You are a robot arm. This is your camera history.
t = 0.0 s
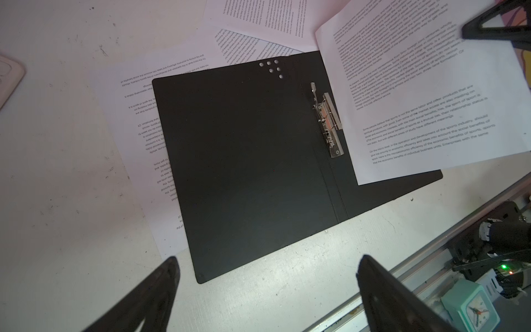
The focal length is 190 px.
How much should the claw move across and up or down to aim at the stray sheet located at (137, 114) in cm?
19.9cm to the left, 2.0cm up
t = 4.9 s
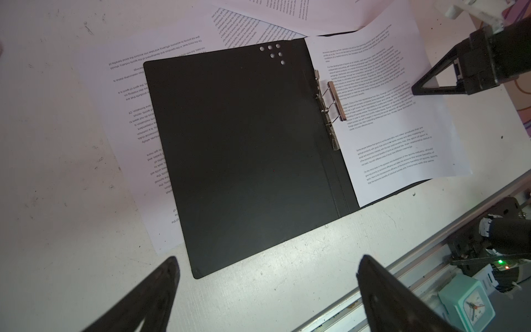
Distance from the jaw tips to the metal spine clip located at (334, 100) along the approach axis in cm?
27.1cm
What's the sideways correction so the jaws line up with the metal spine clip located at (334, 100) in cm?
12.2cm to the right
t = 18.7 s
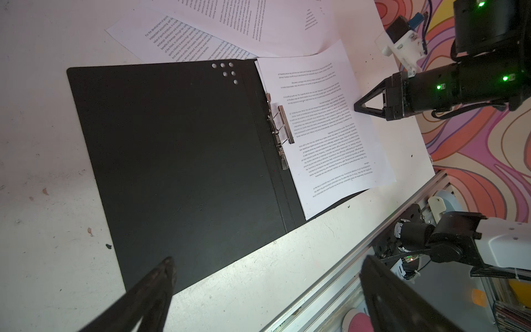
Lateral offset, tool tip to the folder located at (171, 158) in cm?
13.6cm to the left
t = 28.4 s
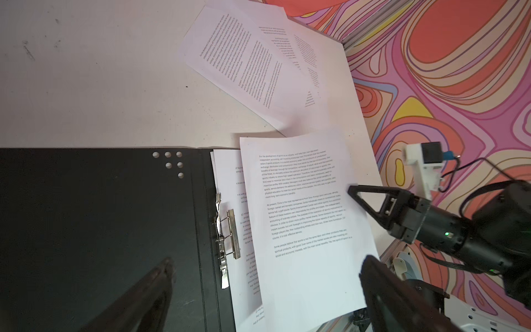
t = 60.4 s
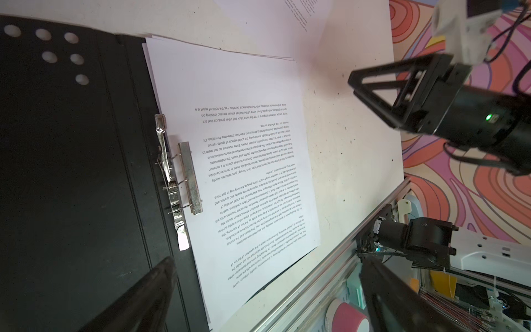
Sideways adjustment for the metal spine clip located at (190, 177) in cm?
7.6cm to the left
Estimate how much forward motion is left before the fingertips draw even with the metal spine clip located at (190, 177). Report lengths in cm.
10.2cm
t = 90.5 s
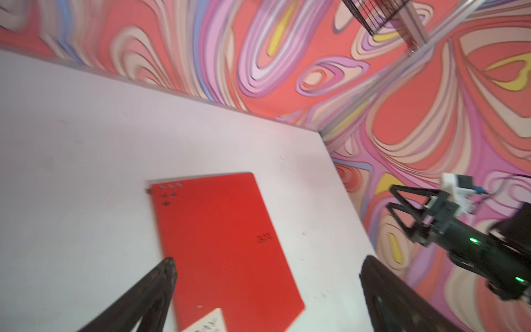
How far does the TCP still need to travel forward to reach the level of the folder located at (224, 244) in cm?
20.2cm
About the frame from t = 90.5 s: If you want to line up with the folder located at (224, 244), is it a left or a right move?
left
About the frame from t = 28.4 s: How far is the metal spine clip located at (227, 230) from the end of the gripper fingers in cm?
22.2cm
